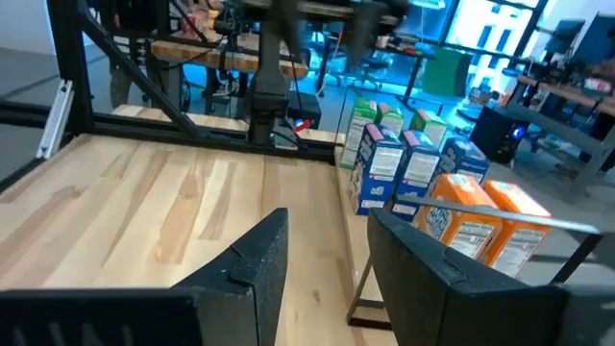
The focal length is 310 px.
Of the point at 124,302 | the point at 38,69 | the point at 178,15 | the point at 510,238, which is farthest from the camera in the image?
the point at 38,69

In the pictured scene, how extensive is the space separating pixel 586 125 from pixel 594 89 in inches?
12.63

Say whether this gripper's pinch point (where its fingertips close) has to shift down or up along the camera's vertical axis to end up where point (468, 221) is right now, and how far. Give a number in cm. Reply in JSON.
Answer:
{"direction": "down", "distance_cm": 3.3}

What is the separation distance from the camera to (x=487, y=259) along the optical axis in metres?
0.350

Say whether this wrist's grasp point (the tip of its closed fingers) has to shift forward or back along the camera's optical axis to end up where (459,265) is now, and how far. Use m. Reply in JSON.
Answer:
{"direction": "back", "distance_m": 0.043}

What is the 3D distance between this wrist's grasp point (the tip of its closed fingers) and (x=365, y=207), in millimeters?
373

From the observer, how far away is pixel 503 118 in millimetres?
3041

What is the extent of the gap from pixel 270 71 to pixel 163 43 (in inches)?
45.47

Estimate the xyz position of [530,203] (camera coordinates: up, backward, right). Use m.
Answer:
(-0.036, -0.344, 0.249)

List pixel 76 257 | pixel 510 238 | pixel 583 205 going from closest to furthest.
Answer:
pixel 510 238 < pixel 76 257 < pixel 583 205

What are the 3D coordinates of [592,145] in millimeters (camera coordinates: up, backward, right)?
(214, -2643, 2436)

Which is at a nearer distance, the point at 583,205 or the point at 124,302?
the point at 124,302

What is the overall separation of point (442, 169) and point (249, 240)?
0.467 meters

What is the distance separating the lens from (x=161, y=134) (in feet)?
2.166

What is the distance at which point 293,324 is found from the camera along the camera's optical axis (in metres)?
0.351

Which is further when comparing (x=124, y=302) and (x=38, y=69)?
(x=38, y=69)

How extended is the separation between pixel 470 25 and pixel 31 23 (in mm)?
4816

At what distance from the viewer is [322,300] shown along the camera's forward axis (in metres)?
0.387

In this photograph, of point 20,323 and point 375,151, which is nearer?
point 20,323

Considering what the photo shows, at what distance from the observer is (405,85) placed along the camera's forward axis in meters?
4.082

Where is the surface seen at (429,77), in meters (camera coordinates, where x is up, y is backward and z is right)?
(1.196, -4.005, 1.578)

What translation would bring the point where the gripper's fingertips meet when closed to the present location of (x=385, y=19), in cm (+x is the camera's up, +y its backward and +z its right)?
(18.9, -24.4, 8.0)

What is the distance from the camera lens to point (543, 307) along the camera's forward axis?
0.039 metres

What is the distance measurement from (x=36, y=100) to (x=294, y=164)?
104.60 inches

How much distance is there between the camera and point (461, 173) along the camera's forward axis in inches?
17.60

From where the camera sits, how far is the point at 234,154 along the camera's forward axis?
67.4 centimetres

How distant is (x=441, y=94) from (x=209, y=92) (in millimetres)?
2959
